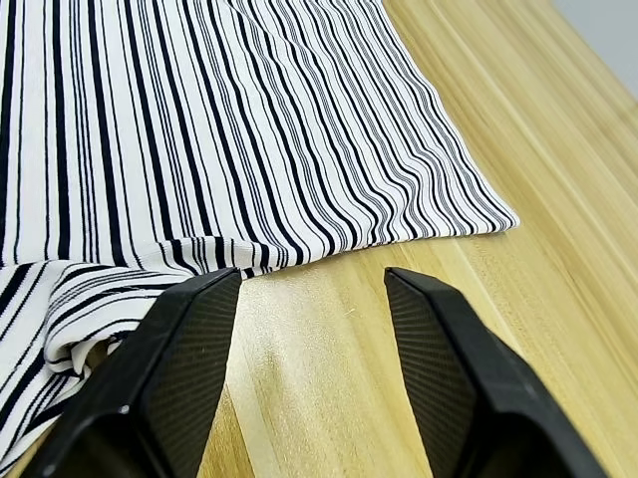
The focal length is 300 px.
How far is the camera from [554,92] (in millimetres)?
409

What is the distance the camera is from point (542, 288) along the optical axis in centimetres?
21.9

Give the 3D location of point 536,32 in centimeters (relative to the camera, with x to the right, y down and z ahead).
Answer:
(37.0, -37.7, 50.3)

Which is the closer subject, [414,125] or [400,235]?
[400,235]

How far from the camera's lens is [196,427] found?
0.069 metres

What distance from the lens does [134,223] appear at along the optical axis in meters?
0.135

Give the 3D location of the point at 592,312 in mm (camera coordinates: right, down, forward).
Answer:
(209, 43, 229)

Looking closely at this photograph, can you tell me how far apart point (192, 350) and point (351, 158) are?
173 mm

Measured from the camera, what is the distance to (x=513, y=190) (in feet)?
0.867

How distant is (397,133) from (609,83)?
0.607 meters

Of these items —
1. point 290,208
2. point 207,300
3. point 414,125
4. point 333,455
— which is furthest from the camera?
point 414,125

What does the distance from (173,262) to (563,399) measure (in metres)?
0.230

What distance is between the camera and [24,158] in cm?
12.8

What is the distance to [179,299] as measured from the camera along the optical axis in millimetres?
69

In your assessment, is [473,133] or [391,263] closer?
[391,263]

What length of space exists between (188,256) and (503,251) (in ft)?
0.694

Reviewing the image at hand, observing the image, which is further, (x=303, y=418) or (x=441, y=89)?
(x=441, y=89)

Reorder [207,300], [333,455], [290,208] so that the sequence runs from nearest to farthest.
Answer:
[207,300], [333,455], [290,208]

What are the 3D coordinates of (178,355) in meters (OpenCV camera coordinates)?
(-0.027, 0.020, 0.060)

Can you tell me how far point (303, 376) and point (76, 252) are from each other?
106 millimetres

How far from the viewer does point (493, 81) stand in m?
0.352

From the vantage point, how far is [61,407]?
92 millimetres

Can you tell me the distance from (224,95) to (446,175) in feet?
0.555
